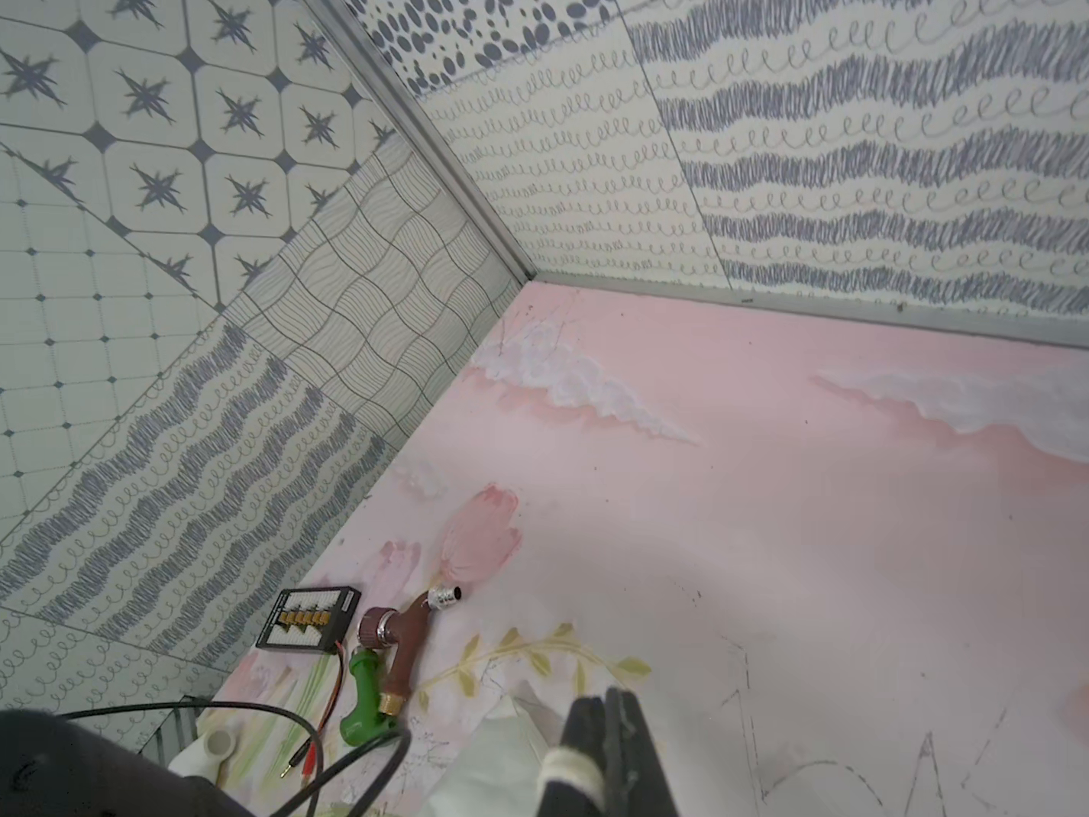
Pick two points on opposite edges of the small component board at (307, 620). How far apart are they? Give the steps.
Physical size ≈ 7.2 cm
Opposite edges: (306, 650), (310, 588)
Size in pixels = √((310 - 306)² + (650 - 588)²) = 62 px
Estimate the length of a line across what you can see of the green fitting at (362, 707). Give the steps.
Physical size ≈ 7.8 cm
Opposite edges: (352, 658), (370, 739)
Size in pixels = √((370 - 352)² + (739 - 658)²) = 83 px
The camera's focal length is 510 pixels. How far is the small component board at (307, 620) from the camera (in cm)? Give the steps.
Depth = focal length · physical size / size in pixels = 510 · 7.2 / 62 = 59.2 cm
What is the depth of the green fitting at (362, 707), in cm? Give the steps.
Depth = focal length · physical size / size in pixels = 510 · 7.8 / 83 = 47.9 cm
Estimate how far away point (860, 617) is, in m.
0.334
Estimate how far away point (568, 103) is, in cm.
50.7
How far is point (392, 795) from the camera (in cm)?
43.7
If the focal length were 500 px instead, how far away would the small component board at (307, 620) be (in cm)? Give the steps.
Depth = focal length · physical size / size in pixels = 500 · 7.2 / 62 = 58.1 cm
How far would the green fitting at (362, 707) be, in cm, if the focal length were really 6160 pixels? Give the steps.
Depth = focal length · physical size / size in pixels = 6160 · 7.8 / 83 = 578.9 cm
